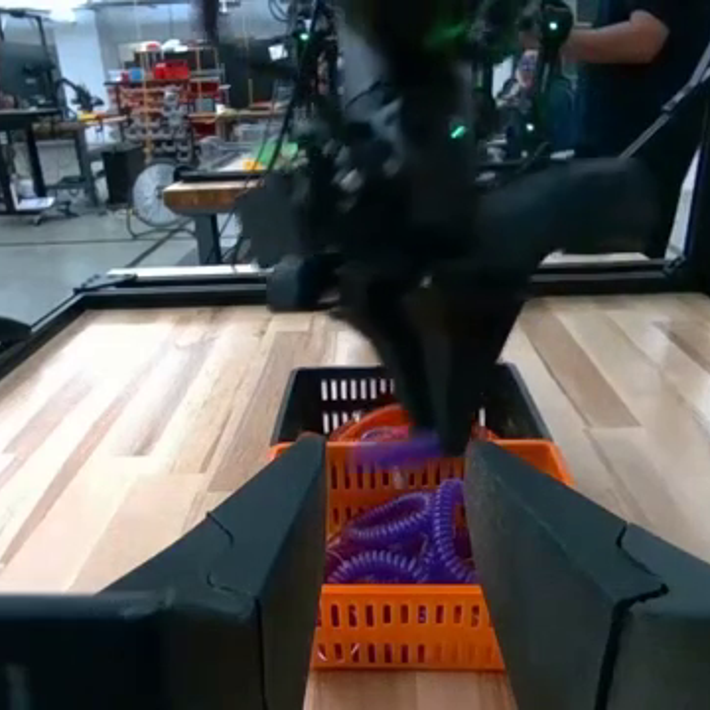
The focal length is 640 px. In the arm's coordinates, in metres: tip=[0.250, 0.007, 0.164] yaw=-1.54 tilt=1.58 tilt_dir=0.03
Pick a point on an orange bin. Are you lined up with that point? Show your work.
Orange bin: at (413, 628)
Going straight down, the gripper lands: below the picture
Offset right in the picture ~ 0.009 m
Offset up in the picture ~ 0.119 m
Picture right, in the arm's axes = (cos(yaw), sin(yaw)) = (cos(-1.54), sin(-1.54)) = (0.031, -1.000)
Picture up, in the arm's axes = (-sin(yaw), cos(yaw)) = (1.000, 0.031)
Move = offset right * picture right + offset up * picture up = 0.009 * (0.031, -1.000) + 0.119 * (1.000, 0.031) = (0.119, -0.005) m
Target = tip + move = (0.250, 0.007) + (0.119, -0.005) = (0.369, 0.002) m
Length of the move = sqrt(0.119**2 + (-0.005)**2) = 0.119 m
Lined up (within 0.02 m)? 0.119 >= 0.02, so no
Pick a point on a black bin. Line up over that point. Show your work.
Black bin: at (334, 395)
Going straight down, the gripper lands: below the picture
Offset right in the picture ~ -0.030 m
Offset up in the picture ~ 0.336 m
Picture right, in the arm's axes = (cos(yaw), sin(yaw)) = (cos(-1.54), sin(-1.54)) = (0.031, -1.000)
Picture up, in the arm's axes = (-sin(yaw), cos(yaw)) = (1.000, 0.031)
Move = offset right * picture right + offset up * picture up = -0.030 * (0.031, -1.000) + 0.336 * (1.000, 0.031) = (0.335, 0.040) m
Target = tip + move = (0.250, 0.007) + (0.335, 0.040) = (0.585, 0.047) m
Length of the move = sqrt(0.335**2 + 0.040**2) = 0.337 m
Lined up to begin with (within 0.02 m)? 0.337 >= 0.02, so no
